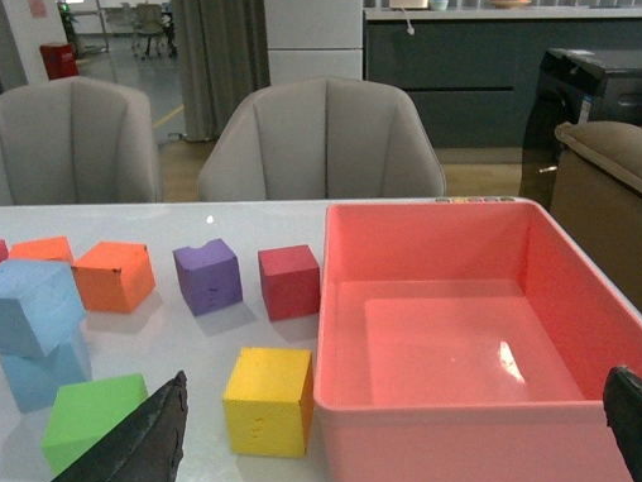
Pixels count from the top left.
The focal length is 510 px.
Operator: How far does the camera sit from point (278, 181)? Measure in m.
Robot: about 1.089 m
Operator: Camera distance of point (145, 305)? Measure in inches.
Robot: about 23.8 in
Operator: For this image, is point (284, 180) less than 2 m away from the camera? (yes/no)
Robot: yes
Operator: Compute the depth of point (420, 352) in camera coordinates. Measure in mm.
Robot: about 503 mm
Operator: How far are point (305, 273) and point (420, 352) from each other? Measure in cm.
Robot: about 14.7 cm
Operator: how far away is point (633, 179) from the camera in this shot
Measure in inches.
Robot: about 52.4 in
